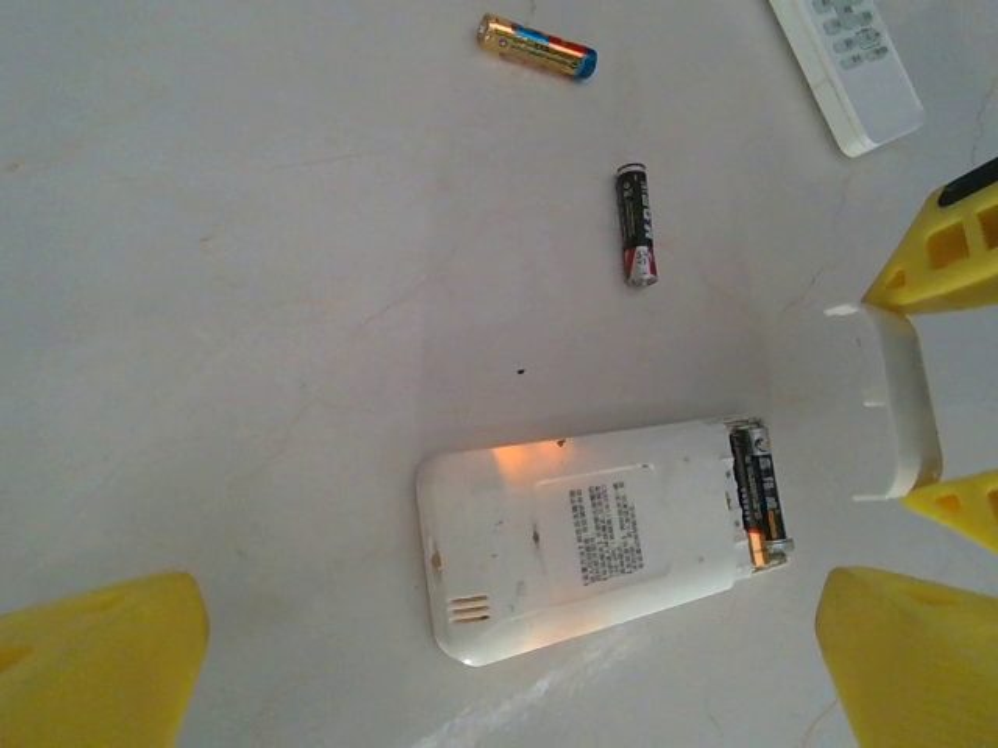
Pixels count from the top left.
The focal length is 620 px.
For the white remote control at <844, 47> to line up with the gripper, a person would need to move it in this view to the left.
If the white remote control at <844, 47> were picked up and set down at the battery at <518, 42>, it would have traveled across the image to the left.
